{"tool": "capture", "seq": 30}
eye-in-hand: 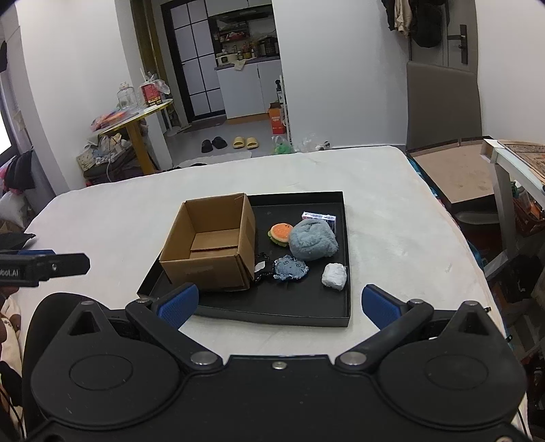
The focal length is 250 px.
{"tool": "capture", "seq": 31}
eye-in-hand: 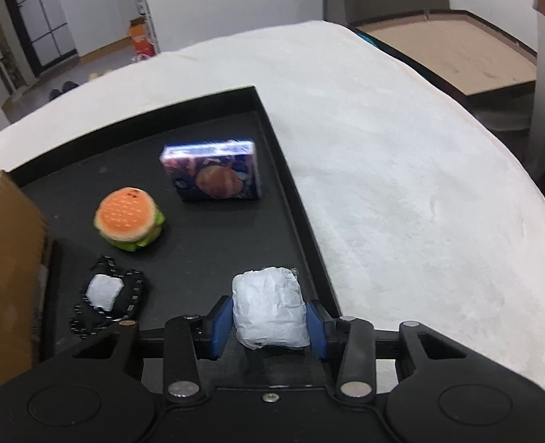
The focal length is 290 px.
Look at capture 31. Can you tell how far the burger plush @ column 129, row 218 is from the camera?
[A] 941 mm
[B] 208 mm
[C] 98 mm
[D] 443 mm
[B] 208 mm

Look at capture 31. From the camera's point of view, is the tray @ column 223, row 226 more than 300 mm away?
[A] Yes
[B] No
[B] No

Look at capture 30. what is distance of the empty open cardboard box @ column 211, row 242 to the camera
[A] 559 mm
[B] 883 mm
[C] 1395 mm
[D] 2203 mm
[A] 559 mm

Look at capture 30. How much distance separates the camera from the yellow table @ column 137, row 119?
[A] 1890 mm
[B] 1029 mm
[B] 1029 mm

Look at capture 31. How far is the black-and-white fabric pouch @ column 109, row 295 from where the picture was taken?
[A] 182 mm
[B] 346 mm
[A] 182 mm

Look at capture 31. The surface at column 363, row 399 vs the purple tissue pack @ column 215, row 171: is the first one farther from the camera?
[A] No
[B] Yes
[A] No

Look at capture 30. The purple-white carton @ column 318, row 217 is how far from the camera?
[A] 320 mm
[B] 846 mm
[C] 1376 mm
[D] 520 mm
[D] 520 mm

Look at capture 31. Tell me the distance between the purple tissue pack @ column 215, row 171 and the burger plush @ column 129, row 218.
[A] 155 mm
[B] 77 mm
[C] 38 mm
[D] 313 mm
[B] 77 mm

